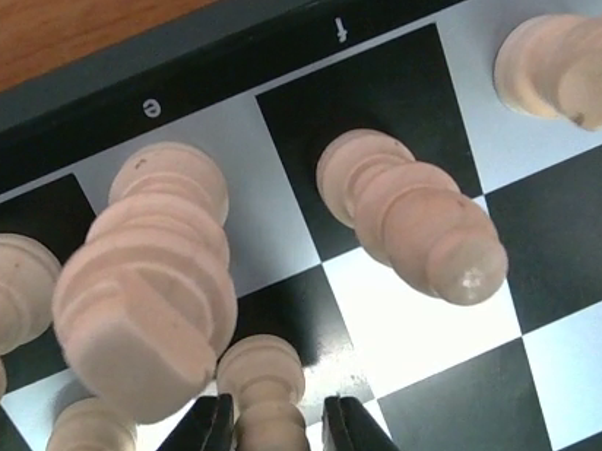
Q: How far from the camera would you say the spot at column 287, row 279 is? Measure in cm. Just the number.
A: 10.2
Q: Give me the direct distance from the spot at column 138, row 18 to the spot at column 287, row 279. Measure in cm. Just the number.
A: 5.3
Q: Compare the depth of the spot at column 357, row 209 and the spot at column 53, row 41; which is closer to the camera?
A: spot at column 357, row 209
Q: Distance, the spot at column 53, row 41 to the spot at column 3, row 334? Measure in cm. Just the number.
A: 5.2
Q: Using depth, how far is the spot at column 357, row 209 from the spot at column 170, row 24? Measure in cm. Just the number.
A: 4.2
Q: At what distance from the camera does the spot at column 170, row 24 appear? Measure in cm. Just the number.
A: 8.7
